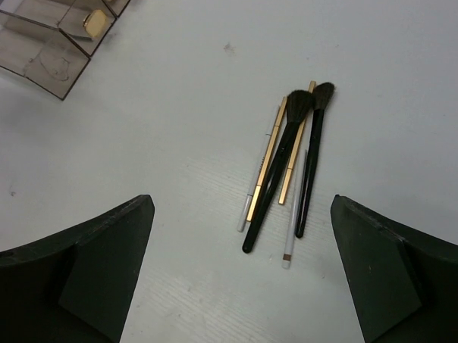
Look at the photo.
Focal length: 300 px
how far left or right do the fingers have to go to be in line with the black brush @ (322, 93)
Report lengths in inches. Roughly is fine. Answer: That's 4 inches right.
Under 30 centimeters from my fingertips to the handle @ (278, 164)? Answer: yes
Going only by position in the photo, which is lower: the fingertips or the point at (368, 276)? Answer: The point at (368, 276) is lower in the photo.
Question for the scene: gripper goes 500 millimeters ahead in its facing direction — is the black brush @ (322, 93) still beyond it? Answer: no
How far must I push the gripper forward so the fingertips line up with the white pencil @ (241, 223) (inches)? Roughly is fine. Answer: It's 3 inches.
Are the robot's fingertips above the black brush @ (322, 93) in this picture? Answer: No.
